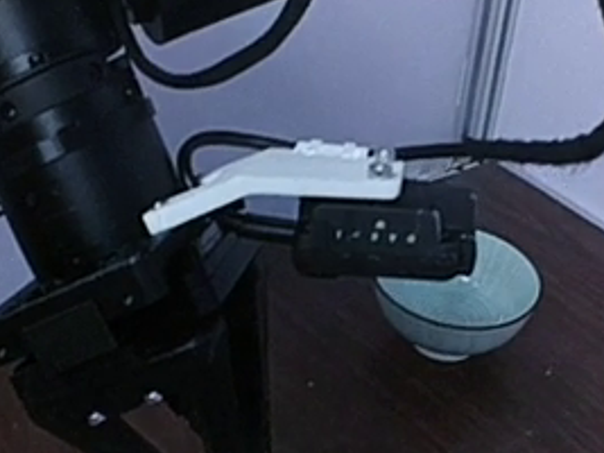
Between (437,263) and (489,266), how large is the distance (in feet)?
1.052

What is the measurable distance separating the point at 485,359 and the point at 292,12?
336 mm

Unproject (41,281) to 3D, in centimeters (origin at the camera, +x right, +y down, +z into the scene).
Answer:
(-8.0, 1.6, 22.8)

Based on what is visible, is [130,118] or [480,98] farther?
[480,98]

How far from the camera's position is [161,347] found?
0.212 m

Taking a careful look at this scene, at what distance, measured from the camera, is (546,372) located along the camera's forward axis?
1.633 feet

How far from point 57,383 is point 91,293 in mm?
37

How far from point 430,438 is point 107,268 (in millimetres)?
304

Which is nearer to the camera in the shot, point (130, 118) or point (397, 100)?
point (130, 118)

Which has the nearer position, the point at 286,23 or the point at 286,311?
the point at 286,23

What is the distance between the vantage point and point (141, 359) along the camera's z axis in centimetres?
21.0

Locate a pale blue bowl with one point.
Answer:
[458,297]

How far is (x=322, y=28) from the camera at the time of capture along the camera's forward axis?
2.032 feet

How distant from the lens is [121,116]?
22.3 centimetres

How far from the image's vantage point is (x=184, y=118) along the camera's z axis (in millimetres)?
582

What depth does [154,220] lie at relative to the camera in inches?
8.45

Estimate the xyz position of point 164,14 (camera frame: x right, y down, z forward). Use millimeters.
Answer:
(-43, -65, 230)

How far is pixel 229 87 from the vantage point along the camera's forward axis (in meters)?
0.595
